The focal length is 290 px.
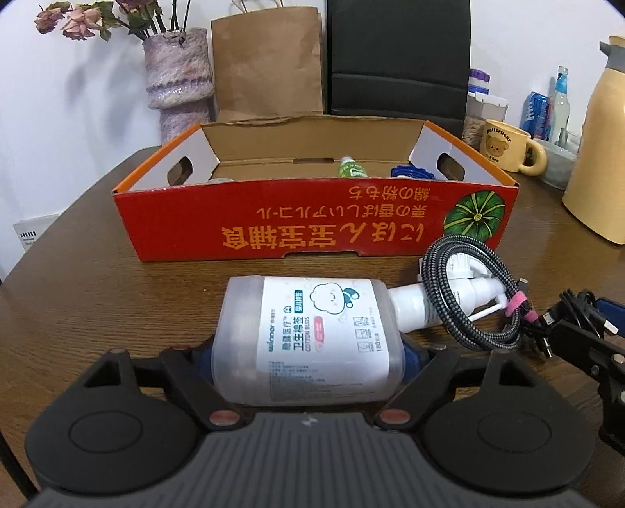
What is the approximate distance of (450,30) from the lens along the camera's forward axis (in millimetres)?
341

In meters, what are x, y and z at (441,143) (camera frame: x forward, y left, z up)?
(0.315, -0.162, 0.145)

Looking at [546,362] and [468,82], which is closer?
[546,362]

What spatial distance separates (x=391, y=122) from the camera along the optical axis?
1.192ft

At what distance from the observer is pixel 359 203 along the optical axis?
19.5 cm

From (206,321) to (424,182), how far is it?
174 millimetres

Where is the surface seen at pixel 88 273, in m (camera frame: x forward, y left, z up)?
(0.219, 0.212, -0.012)

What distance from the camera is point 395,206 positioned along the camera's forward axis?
0.648 ft

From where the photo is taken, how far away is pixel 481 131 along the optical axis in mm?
463

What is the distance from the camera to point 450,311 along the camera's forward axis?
13.9 centimetres

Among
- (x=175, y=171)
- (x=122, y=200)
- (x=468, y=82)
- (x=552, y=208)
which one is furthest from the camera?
(x=468, y=82)

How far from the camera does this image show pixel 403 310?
154mm

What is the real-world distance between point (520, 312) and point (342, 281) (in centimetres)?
12.8

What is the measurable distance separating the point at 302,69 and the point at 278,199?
38.9cm

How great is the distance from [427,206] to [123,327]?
0.23 metres

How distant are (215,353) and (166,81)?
48.9 centimetres

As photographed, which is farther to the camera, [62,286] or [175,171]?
[175,171]

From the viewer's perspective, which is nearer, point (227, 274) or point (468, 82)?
point (227, 274)

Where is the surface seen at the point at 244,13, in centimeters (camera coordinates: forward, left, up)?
(38.1, 12.2, 45.4)

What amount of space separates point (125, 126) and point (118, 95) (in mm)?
84

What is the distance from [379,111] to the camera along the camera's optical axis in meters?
0.45

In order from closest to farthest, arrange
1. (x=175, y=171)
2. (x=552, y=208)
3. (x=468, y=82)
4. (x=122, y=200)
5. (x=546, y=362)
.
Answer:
(x=546, y=362)
(x=122, y=200)
(x=175, y=171)
(x=552, y=208)
(x=468, y=82)

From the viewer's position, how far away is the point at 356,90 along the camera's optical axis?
0.43m
